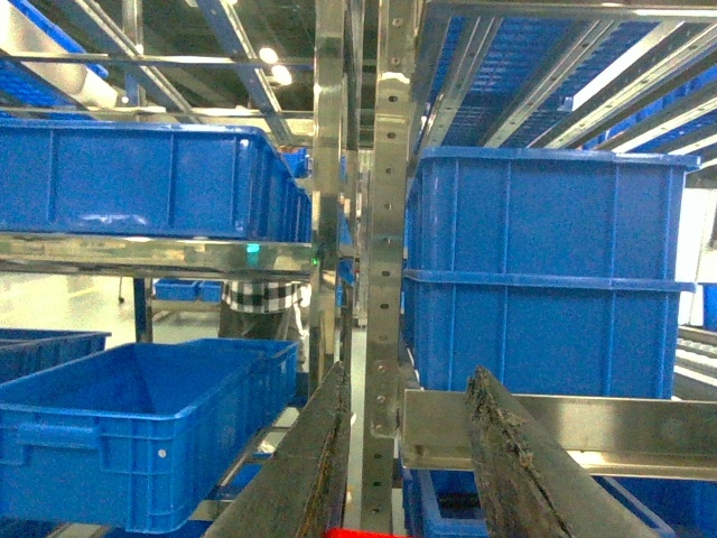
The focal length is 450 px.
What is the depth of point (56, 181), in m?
0.718
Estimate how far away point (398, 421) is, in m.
0.706
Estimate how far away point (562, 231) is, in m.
0.569
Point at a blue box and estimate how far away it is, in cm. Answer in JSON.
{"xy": [551, 335], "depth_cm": 57.3}
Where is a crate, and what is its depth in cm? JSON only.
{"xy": [132, 428], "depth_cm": 58.5}
